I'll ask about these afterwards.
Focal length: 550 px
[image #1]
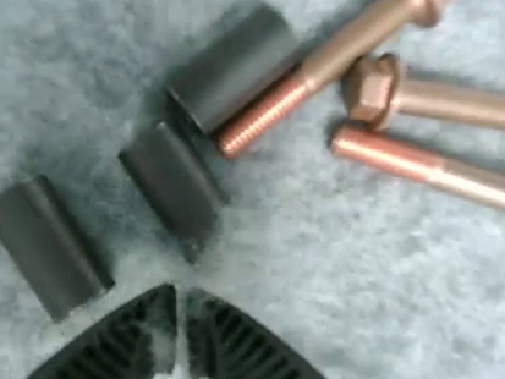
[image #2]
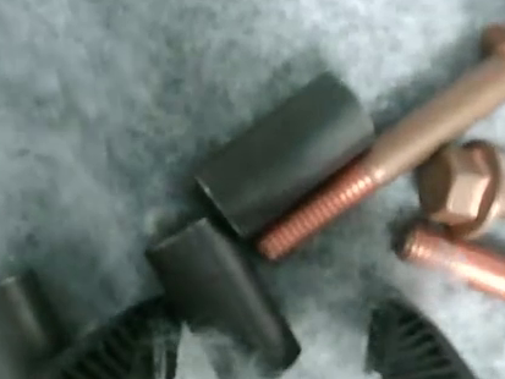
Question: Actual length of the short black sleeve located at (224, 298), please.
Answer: Maybe 1.4 in.

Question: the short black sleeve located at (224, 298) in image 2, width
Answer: Just about 0.7 in.

